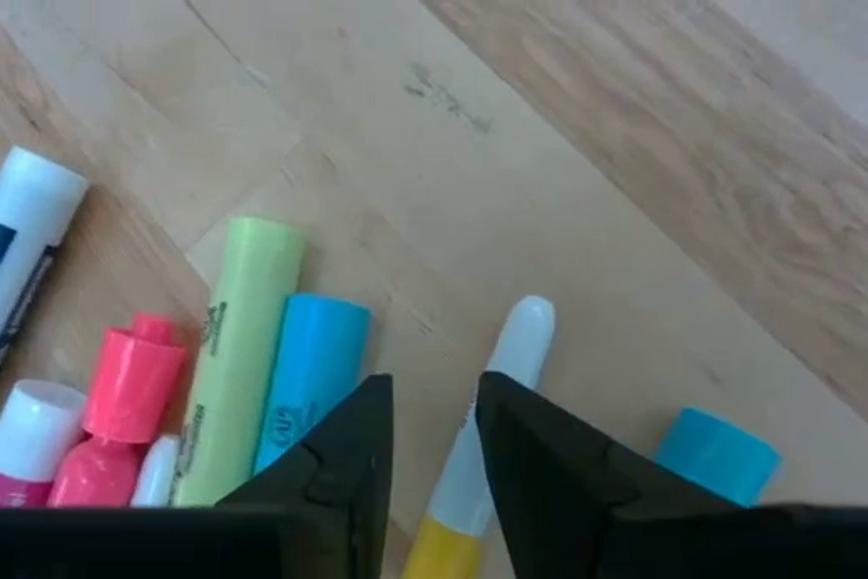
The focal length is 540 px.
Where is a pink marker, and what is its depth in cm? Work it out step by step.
Location: (141, 360)
Opposite edges: (87, 405), (156, 429)
Span in pixels = sqrt((156 - 87)**2 + (429 - 405)**2) = 73 px
Real span ~ 1.5 cm
Depth = focal length * real span / span in pixels = 540 * 1.5 / 73 = 11.1 cm
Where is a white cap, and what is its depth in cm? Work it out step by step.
Location: (37, 429)
Opposite edges: (16, 478), (57, 384)
Span in pixels = sqrt((57 - 16)**2 + (478 - 384)**2) = 103 px
Real span ~ 2.2 cm
Depth = focal length * real span / span in pixels = 540 * 2.2 / 103 = 11.5 cm
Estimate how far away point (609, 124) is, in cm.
12.0
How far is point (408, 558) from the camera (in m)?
0.12
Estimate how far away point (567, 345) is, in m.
0.12
